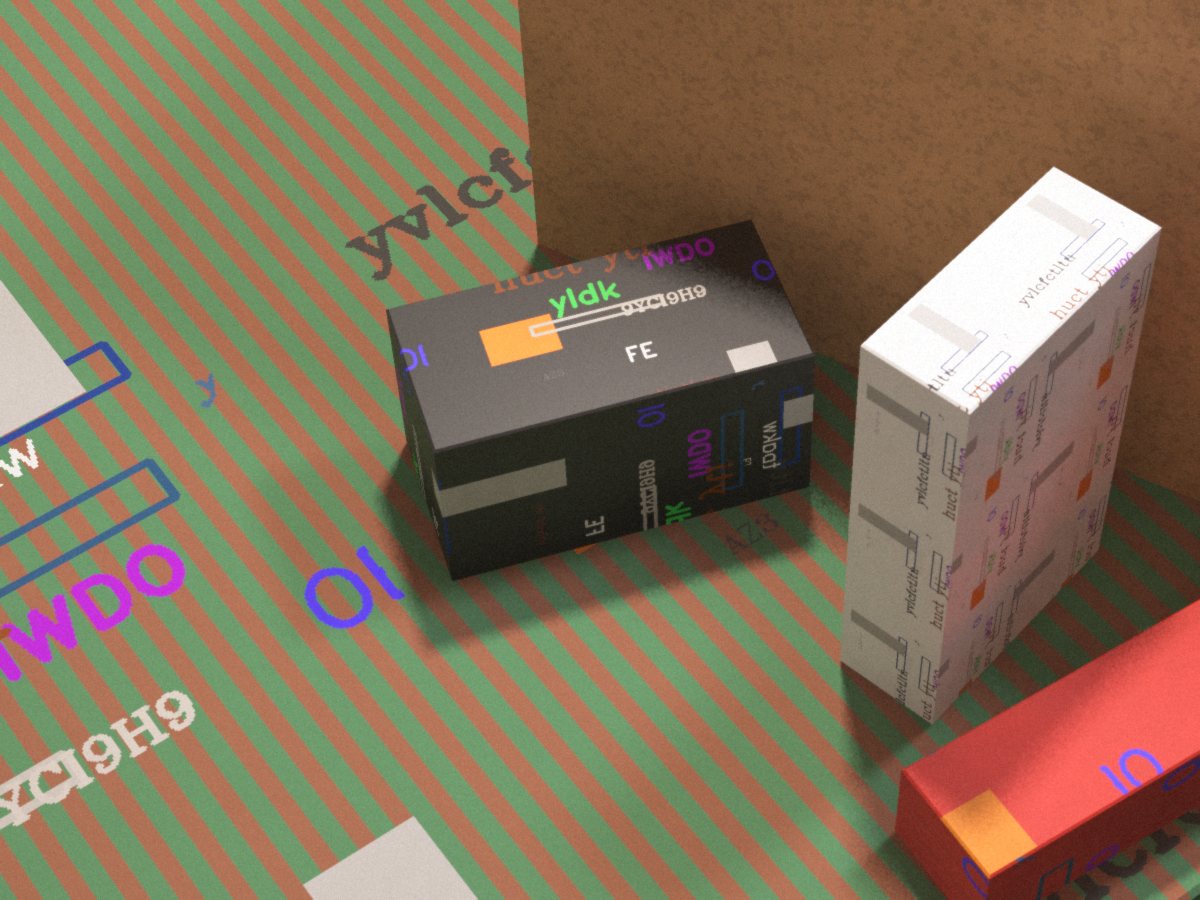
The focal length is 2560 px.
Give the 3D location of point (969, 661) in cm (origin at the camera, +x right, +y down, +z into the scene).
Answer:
(11.7, 6.7, 80.9)

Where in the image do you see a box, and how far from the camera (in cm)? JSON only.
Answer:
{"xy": [604, 397], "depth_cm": 81.2}

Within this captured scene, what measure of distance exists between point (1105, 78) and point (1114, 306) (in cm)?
6.9

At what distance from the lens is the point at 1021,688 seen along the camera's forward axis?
0.822 meters

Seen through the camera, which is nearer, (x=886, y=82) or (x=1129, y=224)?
(x=1129, y=224)

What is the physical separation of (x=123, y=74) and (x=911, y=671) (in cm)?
41.9

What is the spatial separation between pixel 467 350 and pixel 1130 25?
9.22 inches

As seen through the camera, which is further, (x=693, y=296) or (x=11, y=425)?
(x=11, y=425)

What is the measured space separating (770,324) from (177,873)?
0.256 m

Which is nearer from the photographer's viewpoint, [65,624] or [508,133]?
[65,624]

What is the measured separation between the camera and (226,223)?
3.161 ft

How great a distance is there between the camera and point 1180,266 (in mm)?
790

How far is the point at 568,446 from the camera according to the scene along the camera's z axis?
81.9cm

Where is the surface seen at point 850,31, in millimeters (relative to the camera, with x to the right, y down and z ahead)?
(77, -129, 789)

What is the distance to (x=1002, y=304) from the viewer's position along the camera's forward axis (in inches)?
28.12

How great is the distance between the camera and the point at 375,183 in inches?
38.33

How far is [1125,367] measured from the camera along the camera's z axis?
0.773m

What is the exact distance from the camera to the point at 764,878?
78.3cm
